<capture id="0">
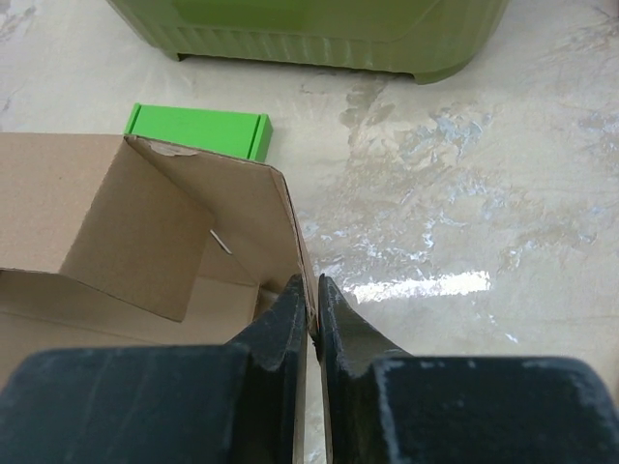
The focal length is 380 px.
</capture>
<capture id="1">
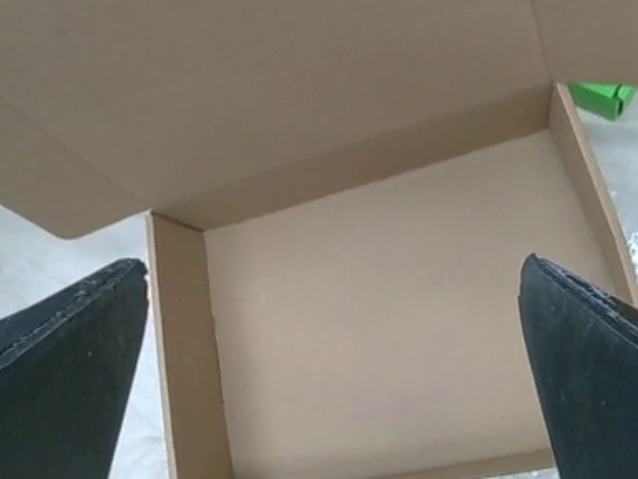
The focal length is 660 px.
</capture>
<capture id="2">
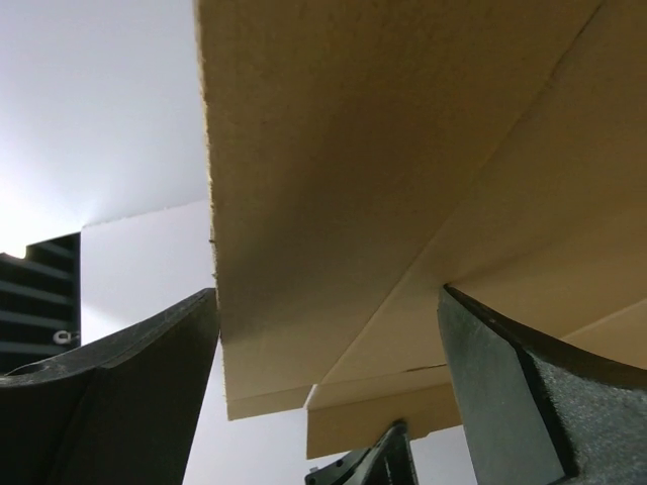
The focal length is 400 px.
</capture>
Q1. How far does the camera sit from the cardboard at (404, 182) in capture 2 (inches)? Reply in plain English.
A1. It's 3.8 in away.

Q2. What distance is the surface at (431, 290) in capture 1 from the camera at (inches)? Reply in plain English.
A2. Somewhere near 15.6 in.

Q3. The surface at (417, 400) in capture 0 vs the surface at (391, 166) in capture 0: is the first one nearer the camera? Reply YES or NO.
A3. YES

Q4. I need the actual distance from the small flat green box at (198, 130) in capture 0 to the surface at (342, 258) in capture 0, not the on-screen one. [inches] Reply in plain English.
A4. ~6.5 in

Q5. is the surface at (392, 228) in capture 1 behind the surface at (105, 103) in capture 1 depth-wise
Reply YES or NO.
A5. YES

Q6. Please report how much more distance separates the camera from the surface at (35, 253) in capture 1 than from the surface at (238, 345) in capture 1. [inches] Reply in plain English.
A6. Looks like 3.6 in.

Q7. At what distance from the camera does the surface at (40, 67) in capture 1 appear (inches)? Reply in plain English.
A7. Roughly 11.6 in.

